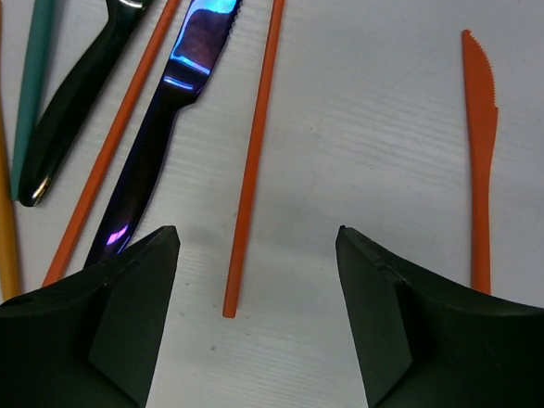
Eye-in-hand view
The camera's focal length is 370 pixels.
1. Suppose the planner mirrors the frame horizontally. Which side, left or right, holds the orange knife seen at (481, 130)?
left
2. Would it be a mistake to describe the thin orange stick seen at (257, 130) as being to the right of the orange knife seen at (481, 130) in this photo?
yes
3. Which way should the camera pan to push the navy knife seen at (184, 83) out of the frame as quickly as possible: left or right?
right
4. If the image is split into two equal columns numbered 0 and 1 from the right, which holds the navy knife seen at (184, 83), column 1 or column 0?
column 1
